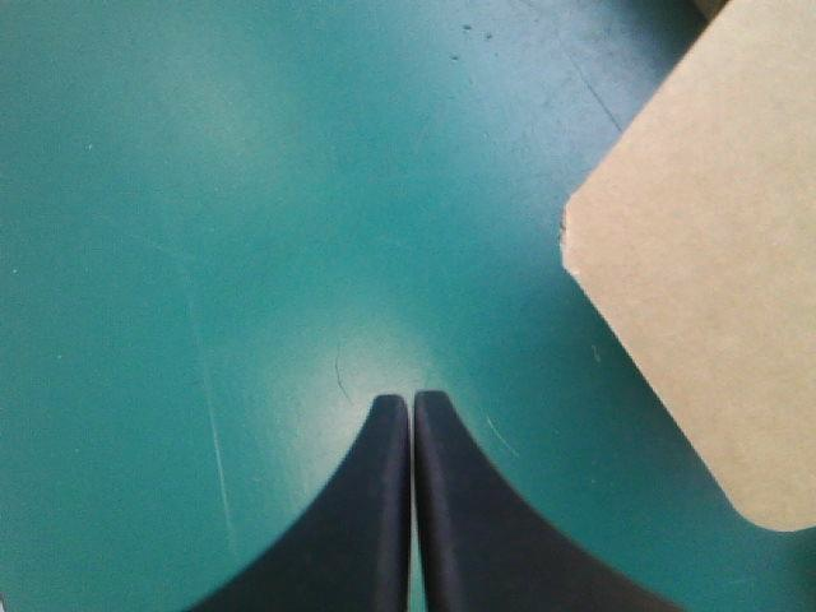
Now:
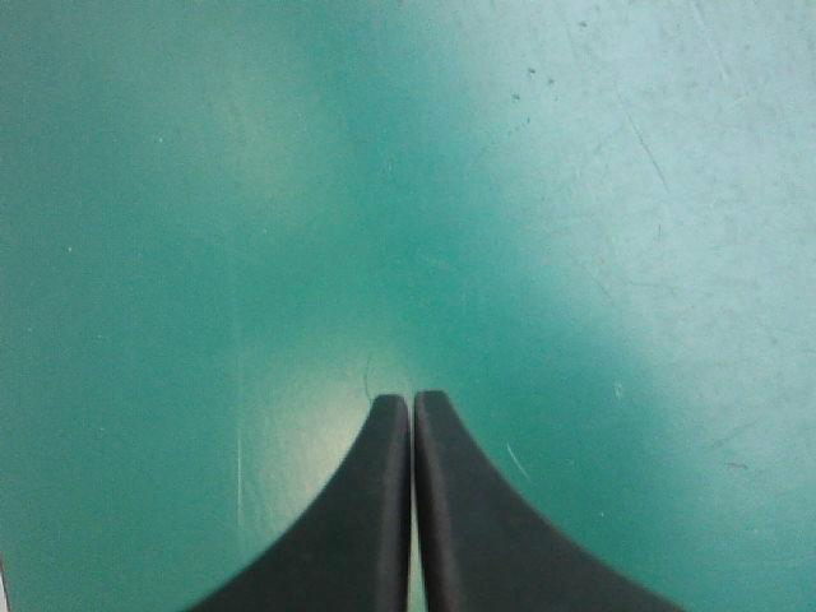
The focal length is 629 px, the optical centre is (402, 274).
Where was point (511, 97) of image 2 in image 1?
[450, 58]
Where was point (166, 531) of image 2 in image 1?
[169, 534]
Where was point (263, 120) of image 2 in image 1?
[206, 114]
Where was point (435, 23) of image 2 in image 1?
out of view
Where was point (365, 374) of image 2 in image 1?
[336, 361]
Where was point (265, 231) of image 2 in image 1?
[224, 228]
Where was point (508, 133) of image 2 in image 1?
[453, 97]
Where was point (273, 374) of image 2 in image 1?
[250, 372]
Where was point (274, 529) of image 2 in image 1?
[271, 524]
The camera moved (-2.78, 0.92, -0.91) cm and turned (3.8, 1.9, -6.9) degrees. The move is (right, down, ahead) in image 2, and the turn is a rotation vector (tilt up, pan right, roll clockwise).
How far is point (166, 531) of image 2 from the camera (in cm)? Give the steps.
In image 1: (169, 534)
Lens distortion: small
With the camera's turn undone = (169, 534) rotated by (-3.8, -1.9, 6.9) degrees = (104, 555)
Shift in x = 104 - 166 = -62 px
Pixels from centre = 104 - 402 = -298 px
Depth = (focal length * move right - pixels from centre * move ahead) / shift = (629 * (-2.78) - (-298) * (-0.91)) / (-62) = (-1748.62 - 271.18) / (-62) = -2019.8 / (-62) = 32.6 cm
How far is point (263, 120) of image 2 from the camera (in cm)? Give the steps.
In image 1: (206, 114)
Lens distortion: small
With the camera's turn undone = (206, 114) rotated by (-3.8, -1.9, 6.9) degrees = (204, 133)
Shift in x = 204 - 263 = -59 px
Pixels from centre = 204 - 402 = -198 px
Depth = (focal length * move right - pixels from centre * move ahead) / shift = (629 * (-2.78) - (-198) * (-0.91)) / (-59) = (-1748.62 - 180.18) / (-59) = -1928.8 / (-59) = 32.7 cm
